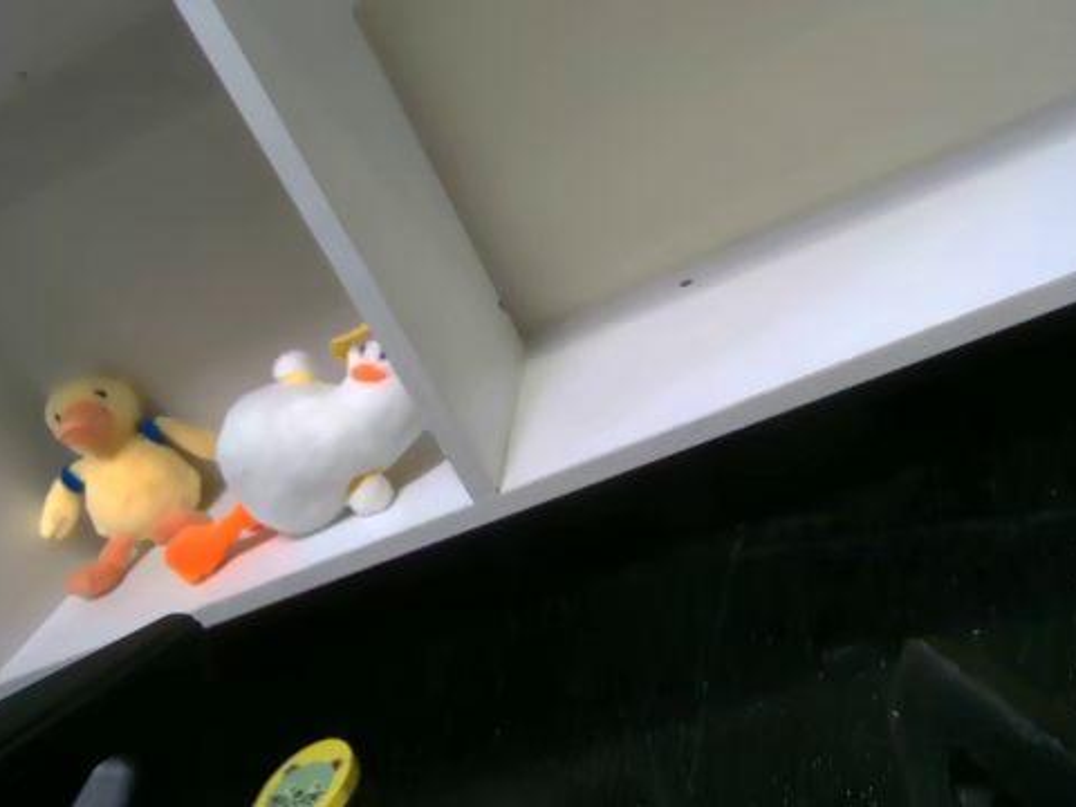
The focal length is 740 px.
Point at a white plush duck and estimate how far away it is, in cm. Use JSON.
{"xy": [312, 438], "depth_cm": 34.6}
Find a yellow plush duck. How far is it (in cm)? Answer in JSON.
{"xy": [133, 480], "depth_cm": 44.3}
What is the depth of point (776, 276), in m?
0.40
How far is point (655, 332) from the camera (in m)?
0.41
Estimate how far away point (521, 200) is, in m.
0.46
